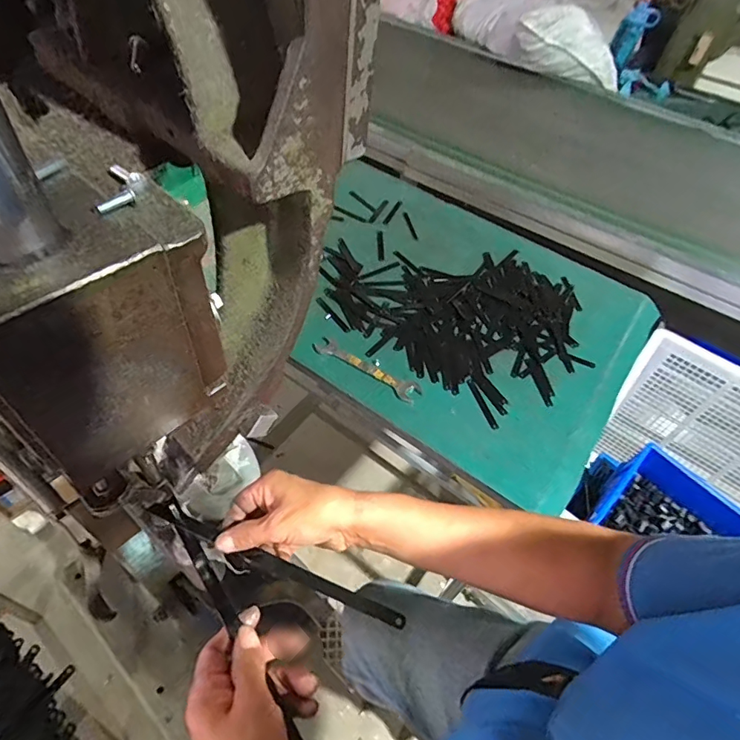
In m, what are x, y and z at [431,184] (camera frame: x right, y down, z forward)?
(0.172, -0.519, 1.352)

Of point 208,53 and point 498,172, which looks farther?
point 498,172

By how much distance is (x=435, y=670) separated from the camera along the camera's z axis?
0.597m

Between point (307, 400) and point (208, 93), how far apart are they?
5.122ft

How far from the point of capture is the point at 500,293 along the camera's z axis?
97.0cm

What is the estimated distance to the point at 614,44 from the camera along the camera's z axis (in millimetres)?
2208

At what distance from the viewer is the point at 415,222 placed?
44.42 inches

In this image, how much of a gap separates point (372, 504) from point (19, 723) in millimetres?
520

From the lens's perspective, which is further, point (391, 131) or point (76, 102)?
point (391, 131)

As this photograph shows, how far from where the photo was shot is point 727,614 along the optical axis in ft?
0.828

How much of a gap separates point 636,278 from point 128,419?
123.0 cm

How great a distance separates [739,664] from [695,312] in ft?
3.658

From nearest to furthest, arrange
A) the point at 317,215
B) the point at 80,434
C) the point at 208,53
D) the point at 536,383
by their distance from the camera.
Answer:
the point at 208,53 → the point at 80,434 → the point at 317,215 → the point at 536,383

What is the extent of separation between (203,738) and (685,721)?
28.3 cm

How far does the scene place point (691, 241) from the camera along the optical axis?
1.123m

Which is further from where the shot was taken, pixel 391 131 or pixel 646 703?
pixel 391 131

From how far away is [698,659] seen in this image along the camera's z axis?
256 mm

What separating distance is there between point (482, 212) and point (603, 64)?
1.070 metres

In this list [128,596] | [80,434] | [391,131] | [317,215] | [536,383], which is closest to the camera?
[80,434]

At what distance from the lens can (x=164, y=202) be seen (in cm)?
22.0

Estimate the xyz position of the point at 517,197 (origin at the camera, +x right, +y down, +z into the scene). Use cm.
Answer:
(37.2, -43.5, 121.8)

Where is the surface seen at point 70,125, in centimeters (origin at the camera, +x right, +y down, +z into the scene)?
(-15.6, -12.8, 25.2)

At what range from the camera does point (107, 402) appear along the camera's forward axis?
22.9 cm
